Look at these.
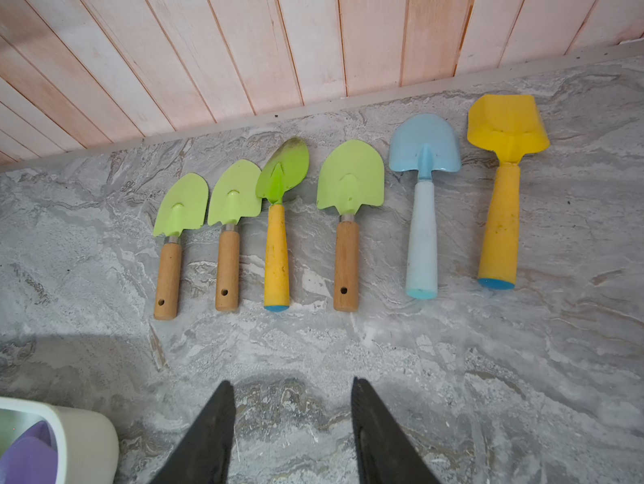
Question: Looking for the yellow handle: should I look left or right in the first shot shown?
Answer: right

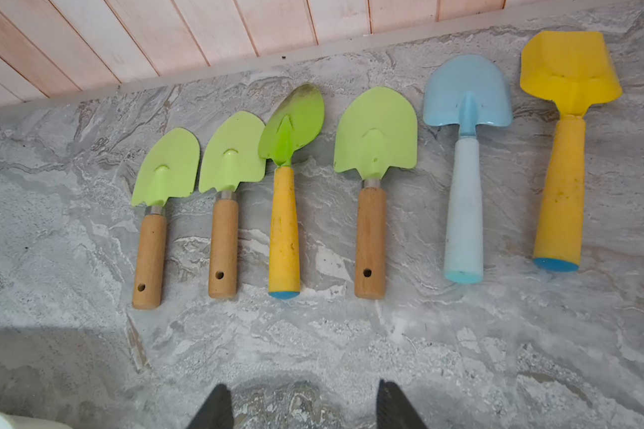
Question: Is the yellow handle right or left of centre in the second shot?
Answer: right

